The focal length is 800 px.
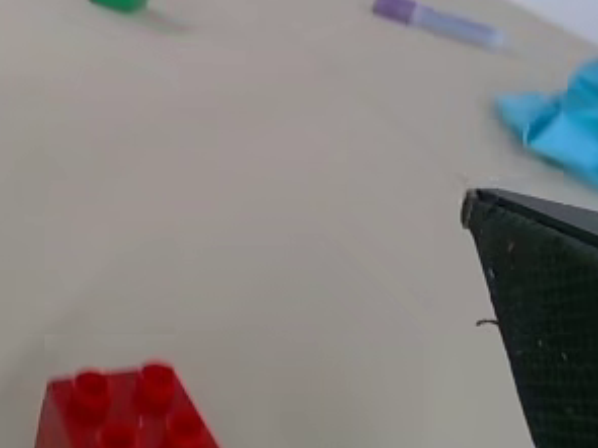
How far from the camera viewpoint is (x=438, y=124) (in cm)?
51.4

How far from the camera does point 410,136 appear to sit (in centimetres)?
48.1

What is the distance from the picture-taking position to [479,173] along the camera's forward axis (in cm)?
46.1

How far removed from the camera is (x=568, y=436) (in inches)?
3.41

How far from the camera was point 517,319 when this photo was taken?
0.318 ft

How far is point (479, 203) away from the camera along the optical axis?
10.3 cm

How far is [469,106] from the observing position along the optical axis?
1.857 ft

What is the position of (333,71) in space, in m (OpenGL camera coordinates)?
(0.023, 0.104, -0.545)

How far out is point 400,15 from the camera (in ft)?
2.37

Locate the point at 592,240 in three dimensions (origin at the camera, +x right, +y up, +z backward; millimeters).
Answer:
(28, -1, -83)

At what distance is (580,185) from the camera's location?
49.4 cm
